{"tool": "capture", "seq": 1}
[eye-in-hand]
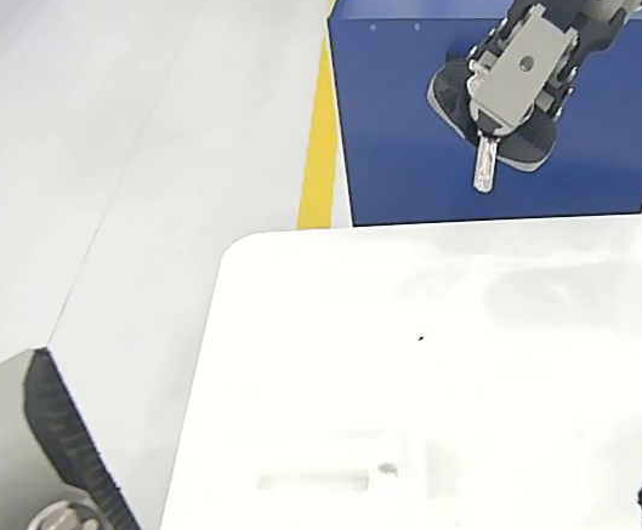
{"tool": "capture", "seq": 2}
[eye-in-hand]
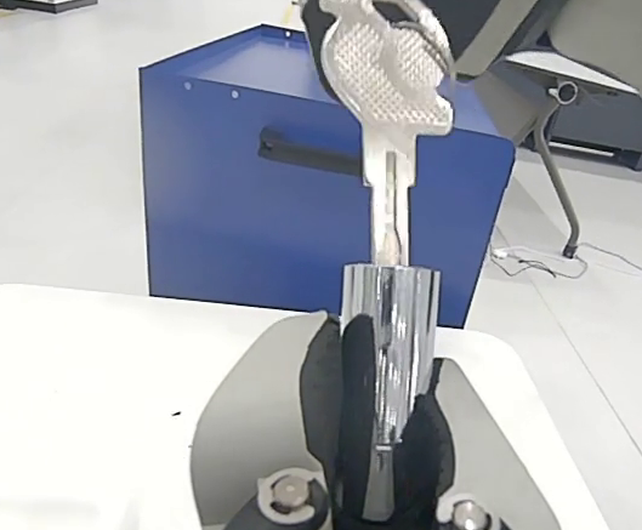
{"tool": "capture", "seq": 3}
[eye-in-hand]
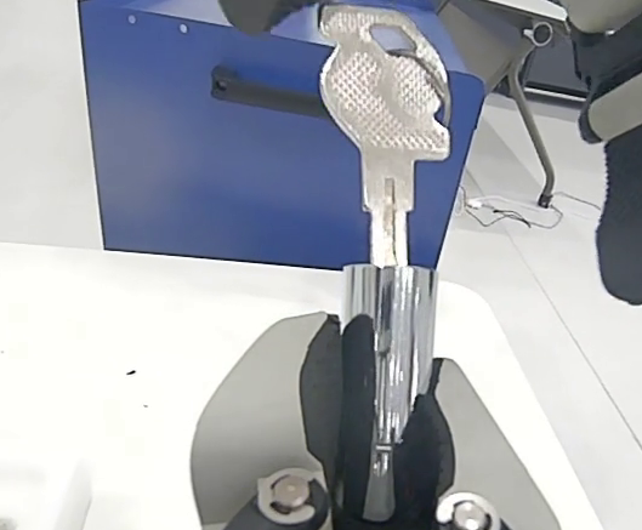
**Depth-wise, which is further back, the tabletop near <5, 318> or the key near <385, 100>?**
tabletop

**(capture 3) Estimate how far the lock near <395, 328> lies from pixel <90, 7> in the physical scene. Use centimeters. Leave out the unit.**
61.4

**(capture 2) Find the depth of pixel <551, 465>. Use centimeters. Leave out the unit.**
48.4

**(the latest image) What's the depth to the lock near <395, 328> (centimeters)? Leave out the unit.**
11.4

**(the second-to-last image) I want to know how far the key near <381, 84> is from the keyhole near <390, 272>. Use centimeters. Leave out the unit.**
4.3

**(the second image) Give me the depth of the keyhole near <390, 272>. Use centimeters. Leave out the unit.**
11.7

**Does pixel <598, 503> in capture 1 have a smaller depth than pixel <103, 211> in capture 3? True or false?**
True

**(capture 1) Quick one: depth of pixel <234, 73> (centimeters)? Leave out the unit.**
248.0

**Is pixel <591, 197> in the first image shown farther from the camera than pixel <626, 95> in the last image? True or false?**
True

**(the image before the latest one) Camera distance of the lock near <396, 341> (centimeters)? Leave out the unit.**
11.2

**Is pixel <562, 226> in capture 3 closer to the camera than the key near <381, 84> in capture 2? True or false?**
False

